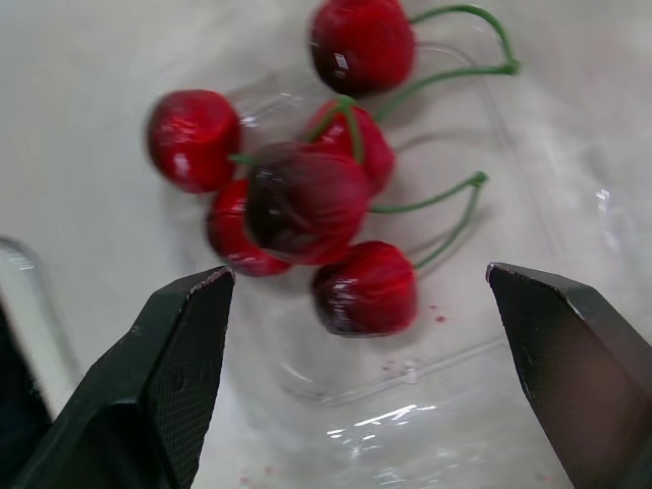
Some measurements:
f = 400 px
1. How far is the spot at pixel (x=485, y=459) from where the picture was taken?
Approx. 144 millimeters.
2. How far is the cherries at (x=305, y=199) from where the picture was taken?
Approx. 94 millimeters.
3. How far is the spot at pixel (x=193, y=253) from where the picture was taken?
Approx. 152 millimeters.
4. How far is the spot at pixel (x=423, y=283) from where the picture was taken?
Approx. 144 millimeters.
5. How far is the spot at pixel (x=347, y=332) from where the picture was taken?
Approx. 129 millimeters.
6. How far is the spot at pixel (x=250, y=189) from where the picture was taken?
Approx. 99 millimeters.
